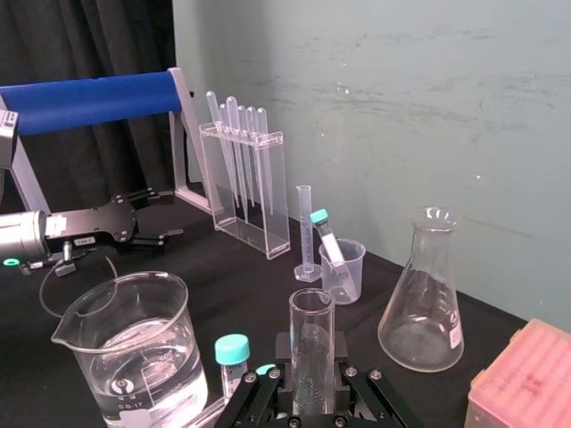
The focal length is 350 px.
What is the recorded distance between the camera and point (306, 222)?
1.530 ft

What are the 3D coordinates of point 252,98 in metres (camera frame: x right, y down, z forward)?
(-0.115, -0.377, 1.090)

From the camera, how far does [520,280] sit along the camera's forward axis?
0.64 meters

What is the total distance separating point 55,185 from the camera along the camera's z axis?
1.05 m

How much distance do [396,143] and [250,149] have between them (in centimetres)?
36.3

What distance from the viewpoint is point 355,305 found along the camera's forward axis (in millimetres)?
440

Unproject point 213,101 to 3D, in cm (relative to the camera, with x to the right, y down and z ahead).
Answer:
(-11.7, -18.5, 54.7)

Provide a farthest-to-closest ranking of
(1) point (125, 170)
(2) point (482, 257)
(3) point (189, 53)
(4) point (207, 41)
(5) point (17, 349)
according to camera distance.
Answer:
(3) point (189, 53)
(4) point (207, 41)
(1) point (125, 170)
(2) point (482, 257)
(5) point (17, 349)

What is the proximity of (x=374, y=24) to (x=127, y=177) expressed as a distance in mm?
773

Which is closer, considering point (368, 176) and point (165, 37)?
point (368, 176)

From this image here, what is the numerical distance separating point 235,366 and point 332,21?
0.77 m

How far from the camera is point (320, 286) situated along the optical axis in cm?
47.9

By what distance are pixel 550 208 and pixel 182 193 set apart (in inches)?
27.76

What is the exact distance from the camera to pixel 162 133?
3.026 ft

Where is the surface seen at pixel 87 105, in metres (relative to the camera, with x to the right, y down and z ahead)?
(-0.320, -0.181, 0.554)

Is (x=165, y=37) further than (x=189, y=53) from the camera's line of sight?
No

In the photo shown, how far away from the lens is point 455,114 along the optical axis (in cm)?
63.4

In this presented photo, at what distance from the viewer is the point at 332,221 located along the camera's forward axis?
990mm

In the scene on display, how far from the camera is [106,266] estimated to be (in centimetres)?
55.4

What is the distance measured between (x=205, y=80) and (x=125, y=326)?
44.80 inches

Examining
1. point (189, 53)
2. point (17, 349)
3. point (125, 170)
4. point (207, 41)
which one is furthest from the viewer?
point (189, 53)

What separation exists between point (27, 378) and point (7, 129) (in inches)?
10.06

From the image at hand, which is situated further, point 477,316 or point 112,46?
point 112,46
